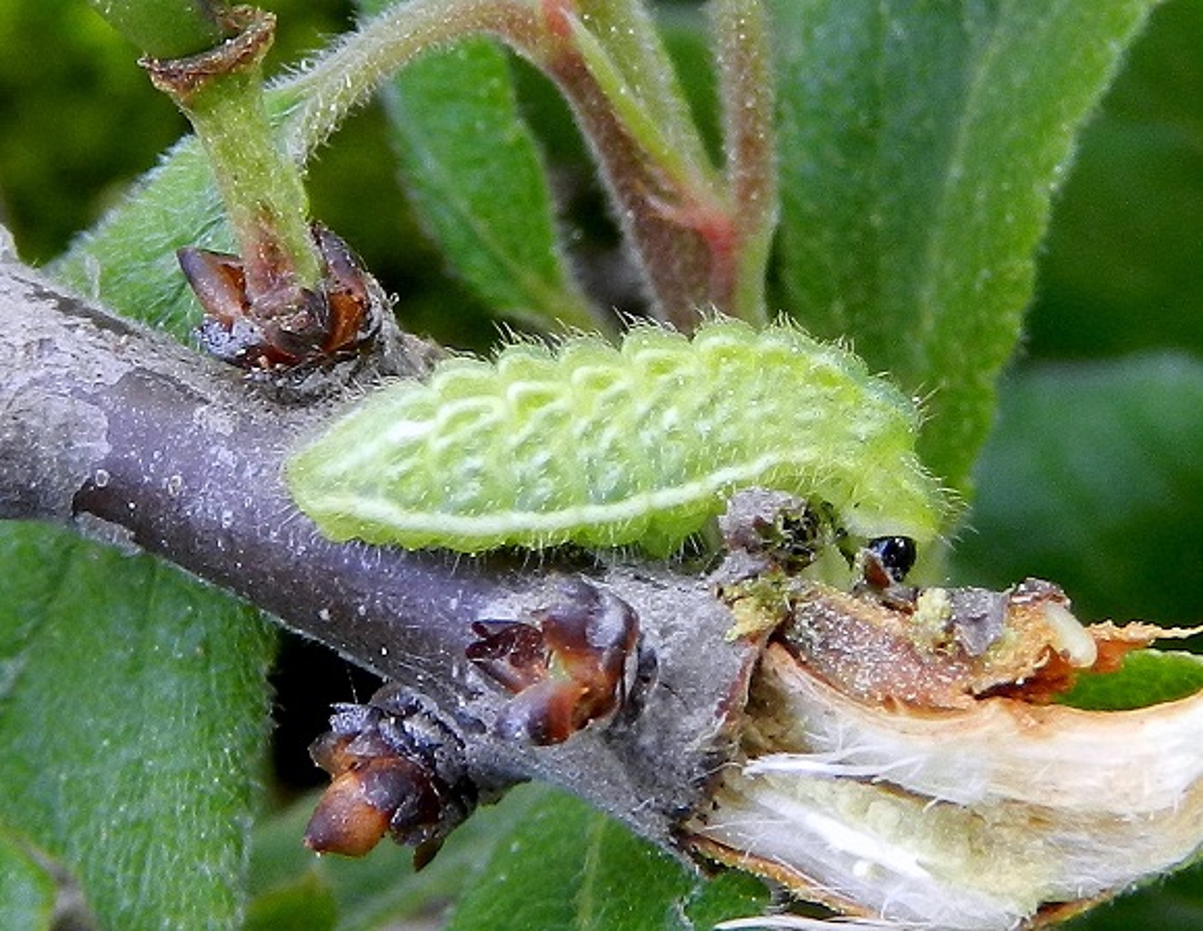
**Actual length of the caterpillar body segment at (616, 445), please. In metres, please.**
Roughly 0.013 m

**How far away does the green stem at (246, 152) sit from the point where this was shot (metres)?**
Roughly 0.049 m

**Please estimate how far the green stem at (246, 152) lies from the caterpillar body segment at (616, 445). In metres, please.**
Roughly 0.010 m

